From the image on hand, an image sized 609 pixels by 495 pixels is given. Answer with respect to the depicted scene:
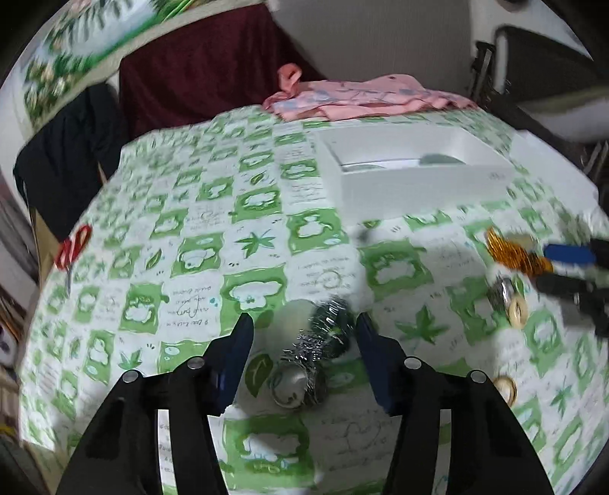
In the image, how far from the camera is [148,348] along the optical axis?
12.3 centimetres

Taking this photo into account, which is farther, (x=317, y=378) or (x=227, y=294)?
(x=227, y=294)

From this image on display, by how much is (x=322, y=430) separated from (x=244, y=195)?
0.666ft

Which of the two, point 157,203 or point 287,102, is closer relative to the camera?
point 157,203

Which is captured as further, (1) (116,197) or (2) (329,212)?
(1) (116,197)

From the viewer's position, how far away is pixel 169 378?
0.065 m

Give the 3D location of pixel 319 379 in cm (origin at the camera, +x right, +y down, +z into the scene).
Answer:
(0.7, 6.0, 10.6)

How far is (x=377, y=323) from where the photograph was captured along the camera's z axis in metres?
0.123

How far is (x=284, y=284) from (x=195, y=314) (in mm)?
63

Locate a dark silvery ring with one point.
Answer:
(305, 366)

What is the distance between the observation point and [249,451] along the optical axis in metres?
0.084

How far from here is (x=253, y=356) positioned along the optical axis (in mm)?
119

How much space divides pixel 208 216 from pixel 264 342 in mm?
136

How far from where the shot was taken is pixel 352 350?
11.5 cm

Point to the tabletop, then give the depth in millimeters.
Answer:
[213,213], 205 millimeters

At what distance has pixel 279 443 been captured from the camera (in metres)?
0.087

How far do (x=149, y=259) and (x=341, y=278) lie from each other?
167 millimetres

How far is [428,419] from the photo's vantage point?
48 millimetres

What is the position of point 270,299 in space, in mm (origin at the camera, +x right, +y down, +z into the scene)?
(-22, 25, 141)
